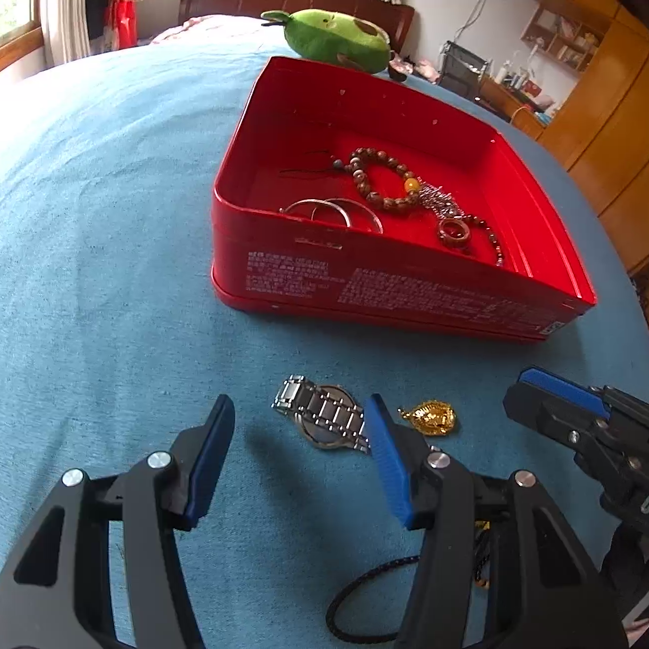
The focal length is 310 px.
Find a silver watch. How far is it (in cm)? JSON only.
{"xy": [324, 414], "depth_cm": 13.6}
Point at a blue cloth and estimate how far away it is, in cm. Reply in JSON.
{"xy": [49, 249], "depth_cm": 14.5}
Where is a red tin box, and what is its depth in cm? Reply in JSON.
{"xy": [399, 295], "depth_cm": 14.1}
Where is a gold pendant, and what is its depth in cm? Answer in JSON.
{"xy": [431, 417], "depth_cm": 14.8}
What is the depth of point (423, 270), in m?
0.123
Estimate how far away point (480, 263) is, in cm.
11.5
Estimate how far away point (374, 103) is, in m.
0.236
